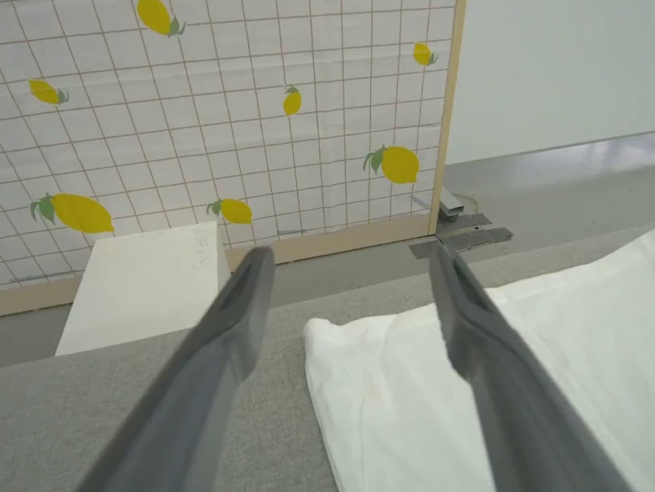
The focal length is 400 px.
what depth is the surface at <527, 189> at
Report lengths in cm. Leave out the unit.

107.8

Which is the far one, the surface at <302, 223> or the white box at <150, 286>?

surface at <302, 223>

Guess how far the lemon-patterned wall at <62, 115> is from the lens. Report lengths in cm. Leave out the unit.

60.4

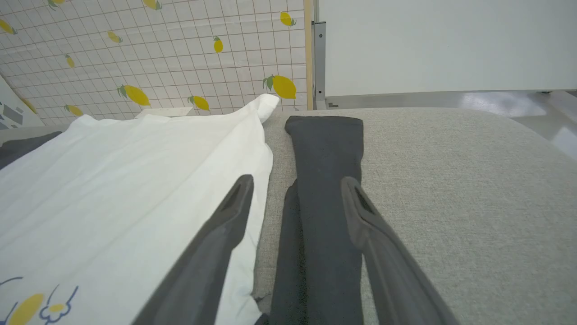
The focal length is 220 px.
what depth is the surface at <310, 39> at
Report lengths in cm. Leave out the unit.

69.8

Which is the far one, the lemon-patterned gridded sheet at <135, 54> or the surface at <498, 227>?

lemon-patterned gridded sheet at <135, 54>

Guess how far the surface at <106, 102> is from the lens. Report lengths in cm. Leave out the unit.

90.8

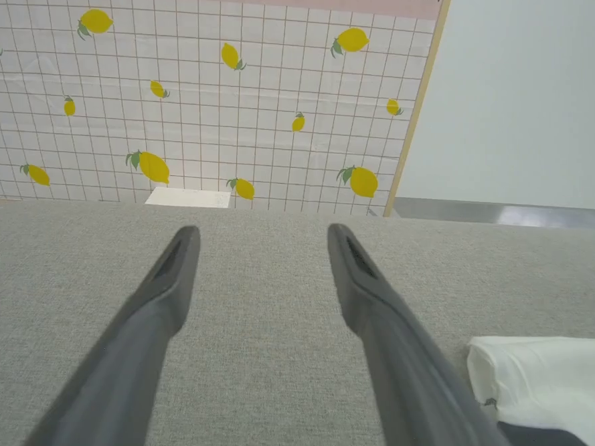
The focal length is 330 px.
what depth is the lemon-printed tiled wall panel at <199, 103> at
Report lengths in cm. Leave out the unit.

80.8

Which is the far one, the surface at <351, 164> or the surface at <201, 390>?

surface at <351, 164>

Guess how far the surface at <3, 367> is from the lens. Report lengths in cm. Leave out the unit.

19.5

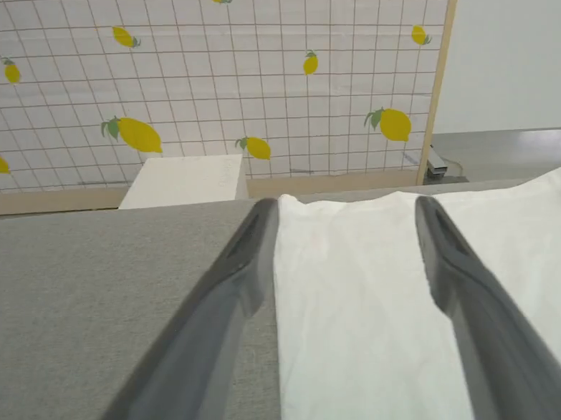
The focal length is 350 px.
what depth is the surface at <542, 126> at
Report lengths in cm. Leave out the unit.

99.7

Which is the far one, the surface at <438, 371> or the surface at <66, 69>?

surface at <66, 69>

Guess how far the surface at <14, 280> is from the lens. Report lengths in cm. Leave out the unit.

31.1

